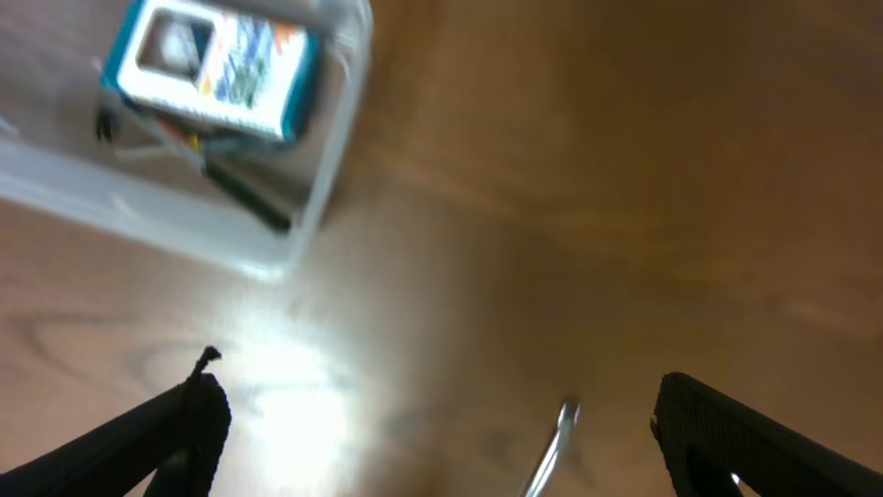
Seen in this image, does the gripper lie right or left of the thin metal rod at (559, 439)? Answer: Left.
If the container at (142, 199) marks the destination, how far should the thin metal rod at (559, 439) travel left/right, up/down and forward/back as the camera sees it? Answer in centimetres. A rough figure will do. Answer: Left: 36 cm, up: 22 cm, back: 4 cm.
